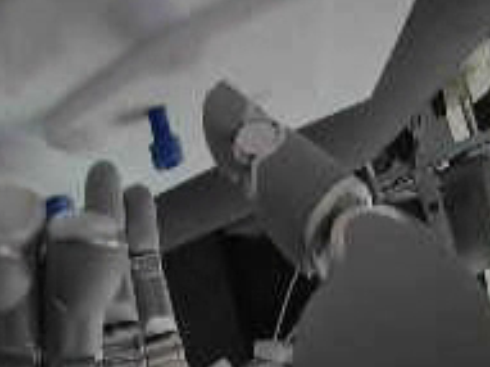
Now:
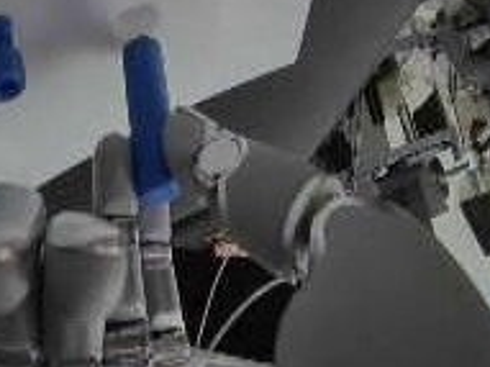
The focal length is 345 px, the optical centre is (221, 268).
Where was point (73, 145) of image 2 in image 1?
[181, 172]
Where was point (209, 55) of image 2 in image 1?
[303, 104]
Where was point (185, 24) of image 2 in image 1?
[290, 89]
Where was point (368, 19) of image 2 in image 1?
[436, 61]
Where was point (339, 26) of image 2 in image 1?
[411, 69]
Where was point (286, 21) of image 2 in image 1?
[367, 75]
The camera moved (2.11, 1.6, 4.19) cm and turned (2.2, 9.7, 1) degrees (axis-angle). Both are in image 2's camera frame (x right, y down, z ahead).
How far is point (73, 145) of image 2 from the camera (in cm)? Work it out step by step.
Match in image 1: (181, 172)
Lens distortion: too large to triangulate
Estimated depth ≈ 19.7 cm
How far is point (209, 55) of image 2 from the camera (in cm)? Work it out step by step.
Match in image 1: (303, 104)
Lens distortion: too large to triangulate
Estimated depth ≈ 17.0 cm
